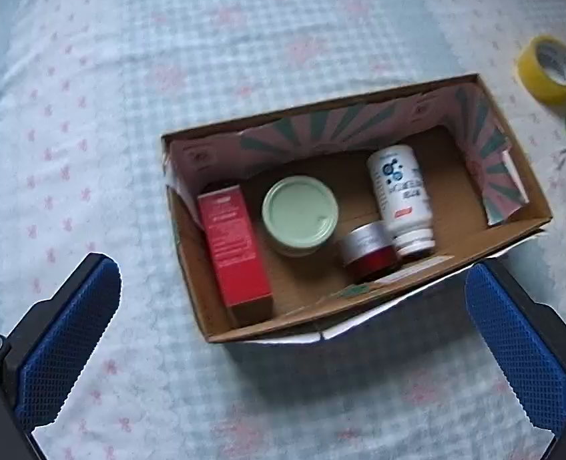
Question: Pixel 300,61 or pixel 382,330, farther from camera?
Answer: I'd go with pixel 300,61.

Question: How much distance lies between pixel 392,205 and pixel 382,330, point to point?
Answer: approx 12.3 cm

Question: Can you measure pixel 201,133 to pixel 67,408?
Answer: That's roughly 30.9 cm.

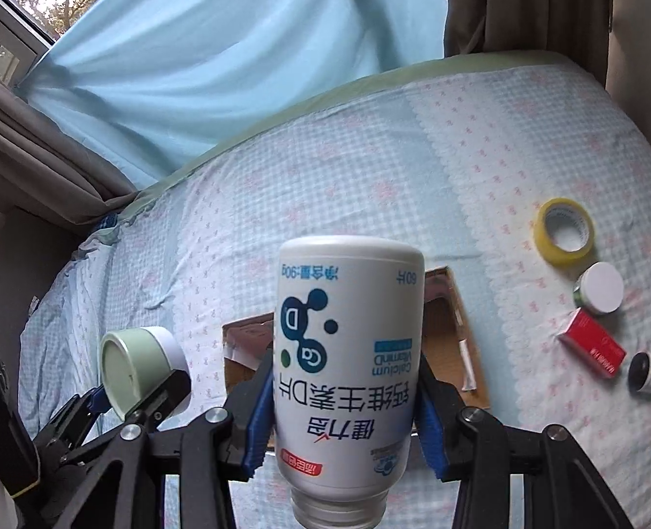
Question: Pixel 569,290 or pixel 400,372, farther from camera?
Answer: I'd go with pixel 569,290.

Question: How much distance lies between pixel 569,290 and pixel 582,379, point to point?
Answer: approx 12.9 cm

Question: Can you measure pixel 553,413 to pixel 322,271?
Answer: That's roughly 40.4 cm.

